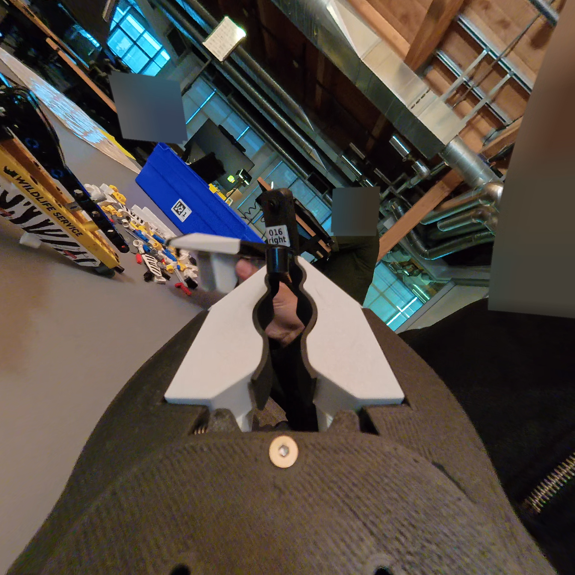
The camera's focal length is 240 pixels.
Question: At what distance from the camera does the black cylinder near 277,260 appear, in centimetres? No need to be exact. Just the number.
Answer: 12

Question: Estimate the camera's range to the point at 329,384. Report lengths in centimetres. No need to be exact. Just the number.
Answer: 7

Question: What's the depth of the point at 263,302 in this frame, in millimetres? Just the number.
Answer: 100

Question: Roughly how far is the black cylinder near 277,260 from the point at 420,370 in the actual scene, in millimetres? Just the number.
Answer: 73

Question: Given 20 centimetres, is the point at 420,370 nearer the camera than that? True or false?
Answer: true

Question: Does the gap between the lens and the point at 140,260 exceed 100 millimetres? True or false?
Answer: true

